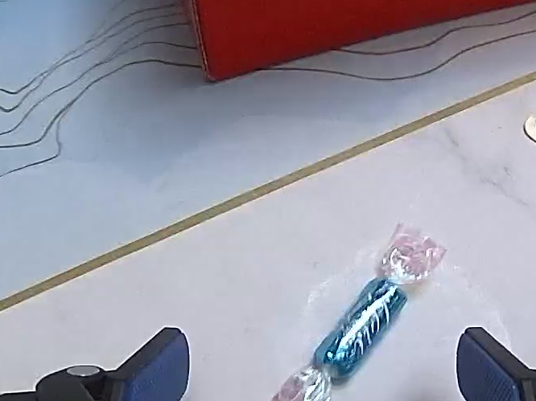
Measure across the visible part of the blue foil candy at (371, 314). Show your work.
Real span ≈ 3.5 cm
Edge pixels: (327, 370), (396, 283)
Apparent span = √((396 − 327)² + (370 − 283)²) = 111 px
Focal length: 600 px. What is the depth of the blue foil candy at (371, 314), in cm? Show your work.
Distance = focal length × real span / apparent span = 600 × 3.5 / 111 = 18.9 cm
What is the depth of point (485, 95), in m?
0.234
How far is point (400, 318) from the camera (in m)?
0.192
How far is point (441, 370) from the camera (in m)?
0.184
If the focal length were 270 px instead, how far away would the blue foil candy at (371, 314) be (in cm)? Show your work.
Distance = focal length × real span / apparent span = 270 × 3.5 / 111 = 8.5 cm
